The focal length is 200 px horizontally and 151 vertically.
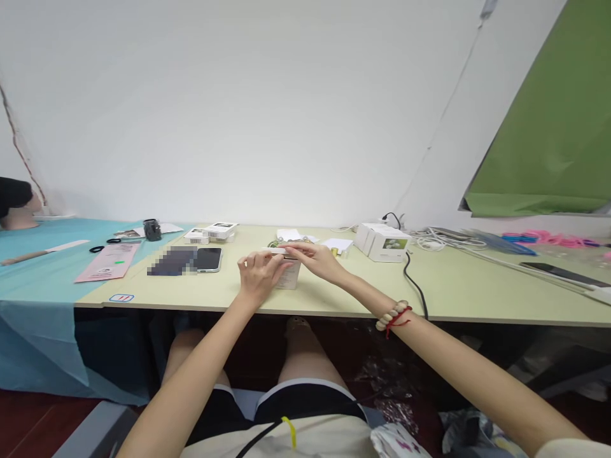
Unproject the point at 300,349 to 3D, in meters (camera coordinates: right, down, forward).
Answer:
(-0.017, 0.435, 0.571)

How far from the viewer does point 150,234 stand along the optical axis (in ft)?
1.799

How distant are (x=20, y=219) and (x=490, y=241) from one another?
1.744 metres

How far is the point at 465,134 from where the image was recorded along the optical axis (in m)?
0.861

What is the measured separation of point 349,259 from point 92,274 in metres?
0.649

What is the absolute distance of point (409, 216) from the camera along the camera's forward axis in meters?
0.997

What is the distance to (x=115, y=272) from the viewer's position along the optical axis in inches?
14.38

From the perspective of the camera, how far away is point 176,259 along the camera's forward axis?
0.453m

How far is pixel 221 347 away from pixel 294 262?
0.204 metres

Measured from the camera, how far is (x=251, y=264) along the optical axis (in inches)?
13.38

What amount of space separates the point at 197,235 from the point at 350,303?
18.99 inches

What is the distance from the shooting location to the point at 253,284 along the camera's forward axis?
34.0 cm

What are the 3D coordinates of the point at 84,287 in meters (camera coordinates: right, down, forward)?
(-0.441, 0.159, 0.311)

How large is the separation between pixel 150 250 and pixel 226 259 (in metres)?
0.223

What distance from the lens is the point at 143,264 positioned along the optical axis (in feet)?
1.343

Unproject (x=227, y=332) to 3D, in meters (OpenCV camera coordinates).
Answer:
(-0.115, 0.204, 0.282)

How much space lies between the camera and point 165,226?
67.3cm
